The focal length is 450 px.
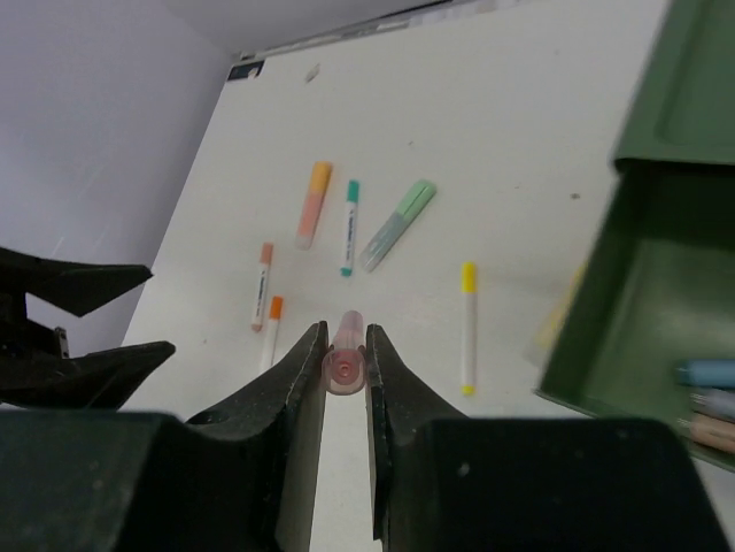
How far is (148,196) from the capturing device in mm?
845

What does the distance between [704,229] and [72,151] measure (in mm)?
865

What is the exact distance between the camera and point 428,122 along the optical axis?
52.1 cm

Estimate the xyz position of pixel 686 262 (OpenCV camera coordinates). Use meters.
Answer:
(0.144, -0.009, 0.201)

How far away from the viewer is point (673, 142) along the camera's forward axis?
15.5cm

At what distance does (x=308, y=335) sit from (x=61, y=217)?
0.81 metres

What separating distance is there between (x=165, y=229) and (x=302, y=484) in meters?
0.90

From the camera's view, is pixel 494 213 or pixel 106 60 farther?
pixel 106 60

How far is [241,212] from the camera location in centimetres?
70.6

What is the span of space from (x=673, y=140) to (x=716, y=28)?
0.04 meters

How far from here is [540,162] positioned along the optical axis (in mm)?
424

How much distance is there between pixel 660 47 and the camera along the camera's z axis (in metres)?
0.16

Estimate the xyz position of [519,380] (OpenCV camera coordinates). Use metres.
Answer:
(0.129, 0.082, 0.380)

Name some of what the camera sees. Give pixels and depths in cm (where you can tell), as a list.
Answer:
- green drawer [643,276]: 21.0 cm
- pink marker [345,370]

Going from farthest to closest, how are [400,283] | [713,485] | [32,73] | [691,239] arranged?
[32,73]
[400,283]
[713,485]
[691,239]

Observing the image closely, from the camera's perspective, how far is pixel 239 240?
0.69m

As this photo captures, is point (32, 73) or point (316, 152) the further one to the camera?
point (32, 73)

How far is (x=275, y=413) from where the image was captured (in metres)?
0.07
